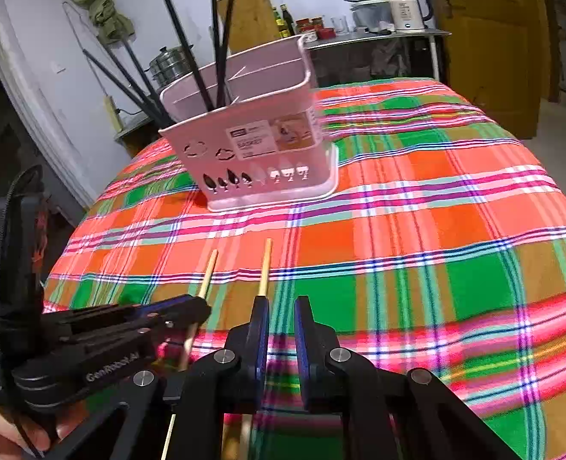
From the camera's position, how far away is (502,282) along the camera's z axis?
12.4 cm

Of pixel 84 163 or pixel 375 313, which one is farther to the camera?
pixel 84 163

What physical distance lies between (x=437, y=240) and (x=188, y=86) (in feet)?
0.948

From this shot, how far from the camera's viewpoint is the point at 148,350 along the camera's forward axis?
4.50 inches

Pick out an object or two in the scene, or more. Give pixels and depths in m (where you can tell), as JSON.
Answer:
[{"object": "kettle", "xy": [407, 10]}, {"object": "yellow door", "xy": [494, 37]}, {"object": "free chopstick", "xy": [265, 268], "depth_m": 0.200}]

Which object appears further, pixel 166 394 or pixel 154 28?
pixel 154 28

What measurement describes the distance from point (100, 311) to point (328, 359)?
0.567 feet

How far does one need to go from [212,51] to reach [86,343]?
1.724m

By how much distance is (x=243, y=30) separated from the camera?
1.191 meters

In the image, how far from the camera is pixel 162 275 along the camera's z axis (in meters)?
0.238

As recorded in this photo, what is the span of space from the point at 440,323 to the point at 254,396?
12.3 cm

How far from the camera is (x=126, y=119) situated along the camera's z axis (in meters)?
1.286

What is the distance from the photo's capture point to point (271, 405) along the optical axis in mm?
130

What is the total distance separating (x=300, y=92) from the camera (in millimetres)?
176

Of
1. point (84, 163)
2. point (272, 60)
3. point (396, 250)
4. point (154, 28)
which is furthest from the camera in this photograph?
point (154, 28)

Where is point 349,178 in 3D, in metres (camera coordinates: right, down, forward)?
(0.064, -0.050, 0.246)

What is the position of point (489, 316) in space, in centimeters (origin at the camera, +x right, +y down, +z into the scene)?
(12.5, 5.1, 11.6)

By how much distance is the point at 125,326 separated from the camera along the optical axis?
0.397 ft
